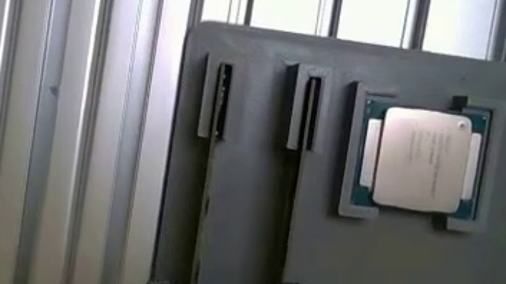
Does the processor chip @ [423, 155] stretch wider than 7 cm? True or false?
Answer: False
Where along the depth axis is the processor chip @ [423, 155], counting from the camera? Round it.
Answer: The camera is 0.24 m from the processor chip @ [423, 155].
